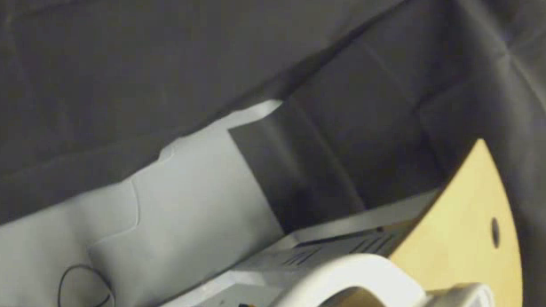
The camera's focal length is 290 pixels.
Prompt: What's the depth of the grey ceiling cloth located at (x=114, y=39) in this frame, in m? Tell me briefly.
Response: Roughly 0.367 m from the viewpoint.

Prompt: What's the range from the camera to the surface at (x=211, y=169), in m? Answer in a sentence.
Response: I'd estimate 1.134 m.

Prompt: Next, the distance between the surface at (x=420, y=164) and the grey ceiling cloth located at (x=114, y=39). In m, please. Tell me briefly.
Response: Approximately 0.915 m.

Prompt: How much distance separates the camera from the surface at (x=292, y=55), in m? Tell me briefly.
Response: 0.736 m, roughly.

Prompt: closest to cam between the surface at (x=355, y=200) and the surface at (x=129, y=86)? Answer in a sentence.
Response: It looks like the surface at (x=129, y=86) is nearer.

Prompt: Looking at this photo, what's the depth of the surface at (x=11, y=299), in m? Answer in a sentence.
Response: It's about 0.528 m away.

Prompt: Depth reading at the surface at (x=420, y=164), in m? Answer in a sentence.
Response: That's 0.854 m.

